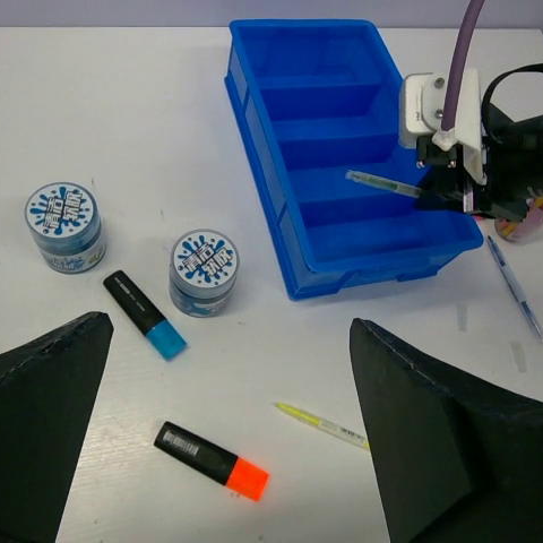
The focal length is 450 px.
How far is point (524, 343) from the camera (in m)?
0.507
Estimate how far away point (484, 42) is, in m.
0.748
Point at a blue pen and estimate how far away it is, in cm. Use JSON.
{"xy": [498, 255], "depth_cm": 55.1}
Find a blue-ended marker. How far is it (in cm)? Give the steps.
Position in the image: (136, 304)
Opposite edges: (111, 275), (177, 353)
Apparent span = √((177 − 111)² + (353 − 275)²) = 102 px
Physical span ≈ 10.4 cm
Depth = focal length × physical span / apparent span = 450 × 10.4 / 102 = 45.9 cm
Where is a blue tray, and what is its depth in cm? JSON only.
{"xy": [307, 140], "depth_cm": 50.6}
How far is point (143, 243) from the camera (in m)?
0.481
